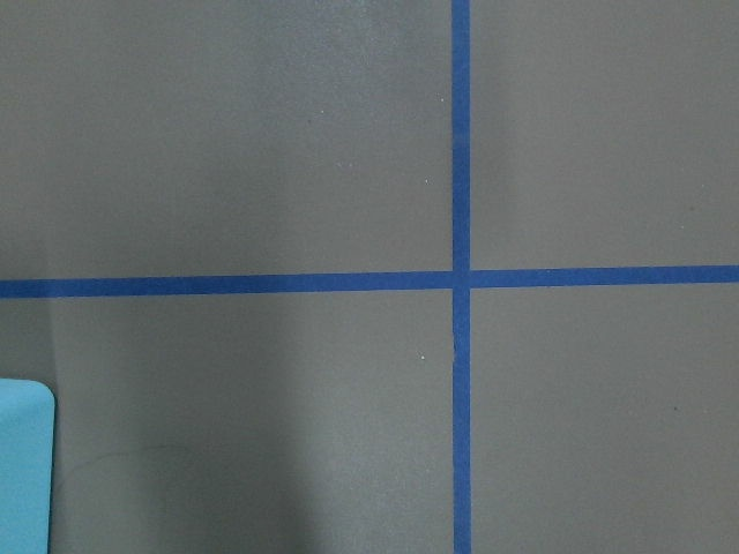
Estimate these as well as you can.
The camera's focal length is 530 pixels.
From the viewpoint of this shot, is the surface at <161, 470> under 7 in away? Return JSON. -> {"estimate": false}
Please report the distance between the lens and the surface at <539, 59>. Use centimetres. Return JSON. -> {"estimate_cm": 29.7}
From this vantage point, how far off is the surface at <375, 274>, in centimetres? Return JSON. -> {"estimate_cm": 29.9}
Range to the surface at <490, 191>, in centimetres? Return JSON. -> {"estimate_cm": 30.0}
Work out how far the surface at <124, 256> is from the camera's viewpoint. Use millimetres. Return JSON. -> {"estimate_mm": 292}
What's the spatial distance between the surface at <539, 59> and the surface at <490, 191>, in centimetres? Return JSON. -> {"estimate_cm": 7.8}
